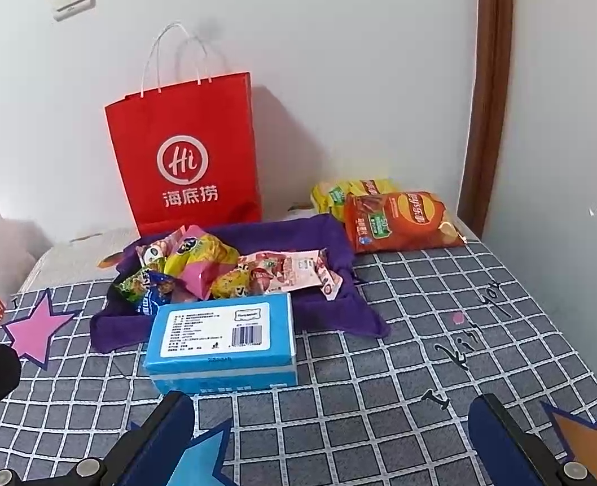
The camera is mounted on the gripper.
Length of the straight line joining pixel <536, 338> and pixel <309, 47>, in inches? A rough figure will do. Digits only. 23
Of pixel <403, 412> and pixel <75, 230>, which is a longer way from the camera? pixel <75, 230>
Checking: how far is pixel <458, 322> from my camera right now, in inches? A rough figure will do. Digits only. 16
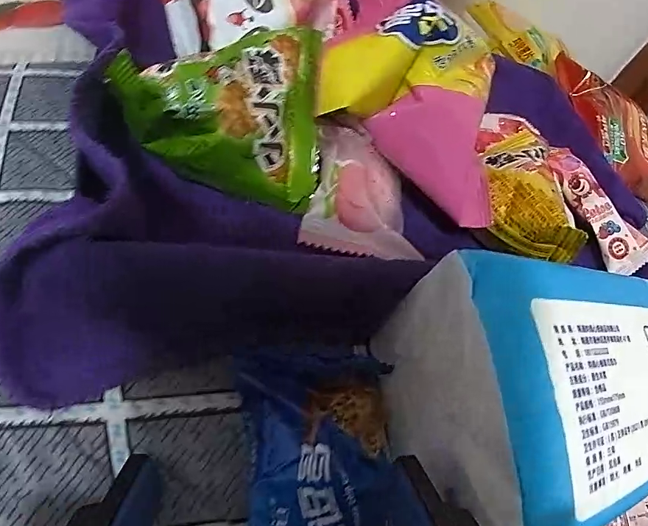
Length of the straight line joining pixel <110, 366> and pixel <646, 340>, in inches? A rough figure will do. Digits only. 7
Of pixel <484, 203> and pixel <290, 296>, which is a longer way from the camera? pixel <484, 203>
Checking: how far is pixel <110, 366> from my camera right now, in inches? A rough figure will do. Digits only. 4
